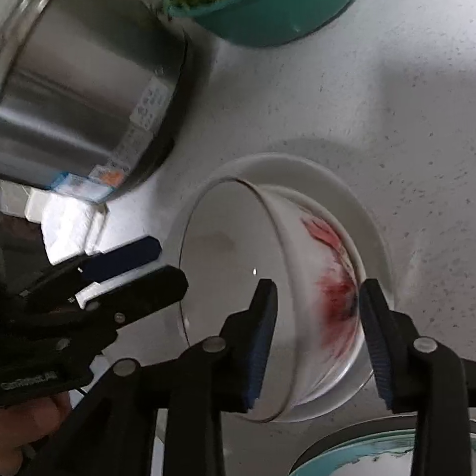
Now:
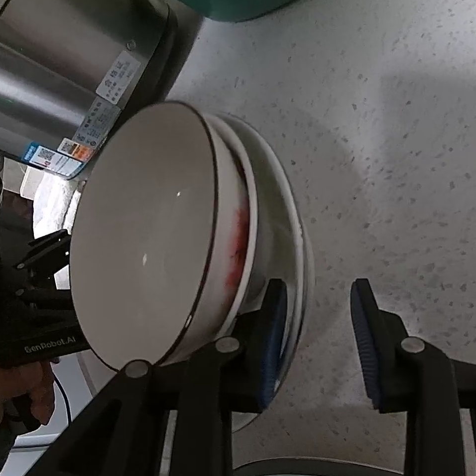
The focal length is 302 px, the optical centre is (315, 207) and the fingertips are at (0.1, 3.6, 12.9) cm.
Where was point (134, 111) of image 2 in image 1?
[166, 135]
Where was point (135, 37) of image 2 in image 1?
[162, 63]
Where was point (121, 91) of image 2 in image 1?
[153, 117]
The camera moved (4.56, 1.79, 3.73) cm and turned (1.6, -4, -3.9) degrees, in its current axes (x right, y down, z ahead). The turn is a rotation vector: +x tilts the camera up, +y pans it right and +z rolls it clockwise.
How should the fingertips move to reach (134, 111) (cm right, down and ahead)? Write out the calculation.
Same point in image 1: (166, 135)
Lens distortion: too large to triangulate
Depth by eye ≈ 23.5 cm
Right of the camera ≈ -16.9 cm
Down from the camera ≈ -8.9 cm
Offset = (right, down, depth) - fingertips = (-16.9, -8.9, 23.5) - (0.1, 3.6, 12.9) = (-17.0, -12.5, 10.6) cm
Between the fingers? no
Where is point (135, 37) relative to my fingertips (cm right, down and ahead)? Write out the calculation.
Same point in image 1: (162, 63)
Lens distortion: too large to triangulate
Depth by eye ≈ 20.4 cm
Right of the camera ≈ -16.2 cm
Down from the camera ≈ -15.3 cm
Offset = (right, down, depth) - fingertips = (-16.2, -15.3, 20.4) - (0.1, 3.6, 12.9) = (-16.3, -18.9, 7.5) cm
Between the fingers? no
